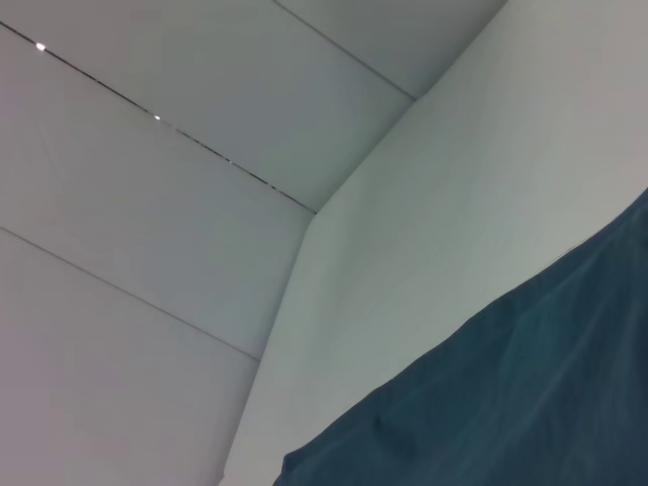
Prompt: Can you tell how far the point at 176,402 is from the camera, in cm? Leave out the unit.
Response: 98.3

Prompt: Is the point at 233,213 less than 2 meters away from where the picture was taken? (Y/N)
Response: Y

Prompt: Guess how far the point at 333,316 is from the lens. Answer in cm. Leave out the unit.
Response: 85.6

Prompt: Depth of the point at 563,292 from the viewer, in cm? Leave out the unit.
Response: 42.2

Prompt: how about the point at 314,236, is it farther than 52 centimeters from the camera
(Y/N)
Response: Y

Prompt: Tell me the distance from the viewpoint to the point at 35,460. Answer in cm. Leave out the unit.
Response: 84.8

